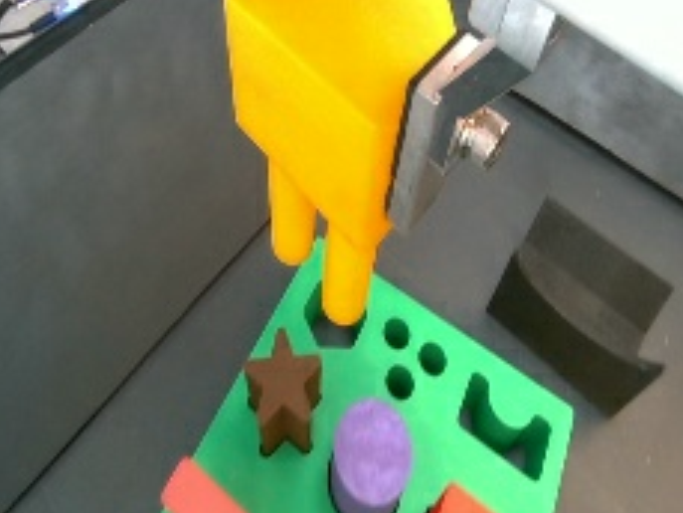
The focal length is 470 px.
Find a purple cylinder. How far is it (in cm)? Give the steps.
Location: (371, 460)
Opposite edges: (332, 465), (410, 465)
Span in the image = 410 − 332 = 78 px
Physical span ≈ 4.8 cm
Depth = focal length × physical span / span in the image = 470 × 4.8 / 78 = 28.9 cm
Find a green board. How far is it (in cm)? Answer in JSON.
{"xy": [472, 419], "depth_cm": 38.7}
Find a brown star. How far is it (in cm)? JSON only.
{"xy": [284, 386], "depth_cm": 31.2}
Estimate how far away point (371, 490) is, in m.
0.281
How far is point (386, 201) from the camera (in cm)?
13.2
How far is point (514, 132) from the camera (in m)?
0.552
